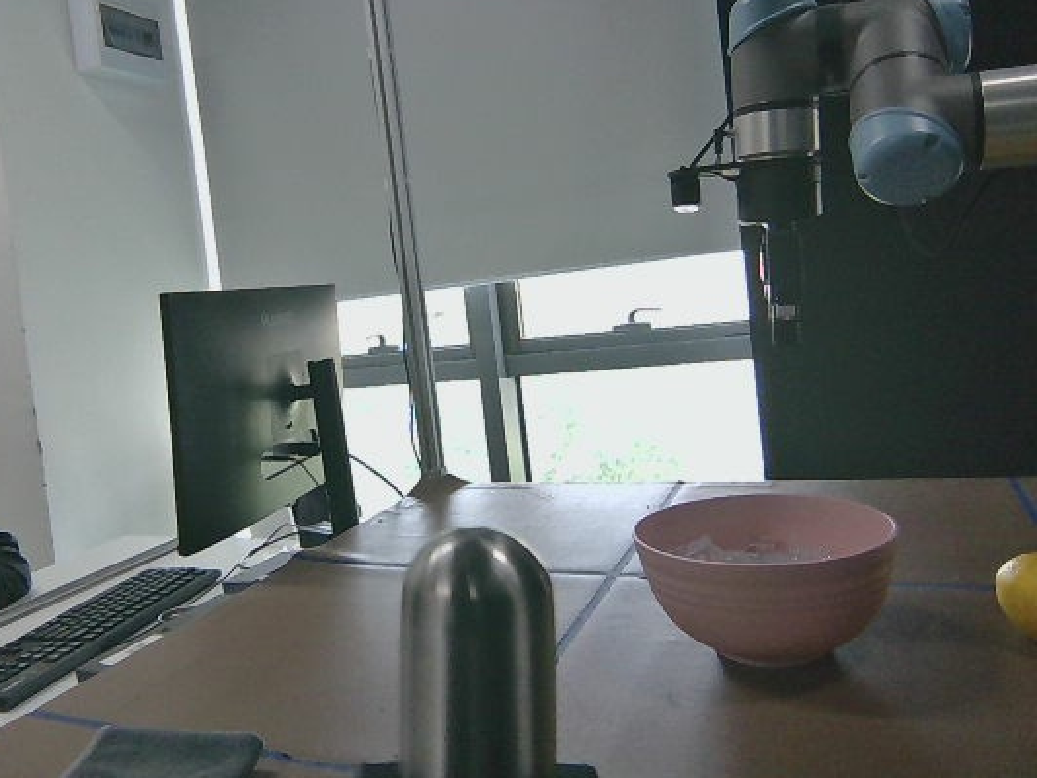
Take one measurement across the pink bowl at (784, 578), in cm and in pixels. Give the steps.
True size ≈ 16.7 cm
Edge pixels: (648, 580), (887, 580)
Apparent size = 887 - 648 = 239 px
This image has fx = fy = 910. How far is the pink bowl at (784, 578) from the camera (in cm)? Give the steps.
Distance = focal length * true size / apparent size = 910 * 16.7 / 239 = 63.6 cm
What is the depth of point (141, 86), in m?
2.872
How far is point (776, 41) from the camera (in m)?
0.810
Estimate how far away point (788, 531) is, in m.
0.795
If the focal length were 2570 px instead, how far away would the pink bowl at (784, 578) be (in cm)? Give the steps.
Distance = focal length * true size / apparent size = 2570 * 16.7 / 239 = 179.6 cm
